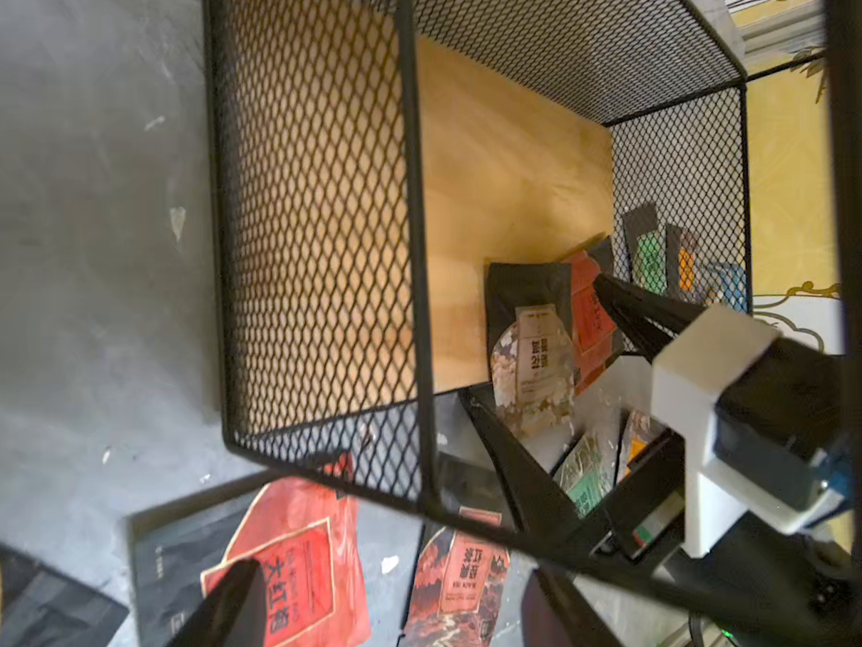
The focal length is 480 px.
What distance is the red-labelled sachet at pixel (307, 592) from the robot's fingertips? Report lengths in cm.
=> It measures 10.9 centimeters.
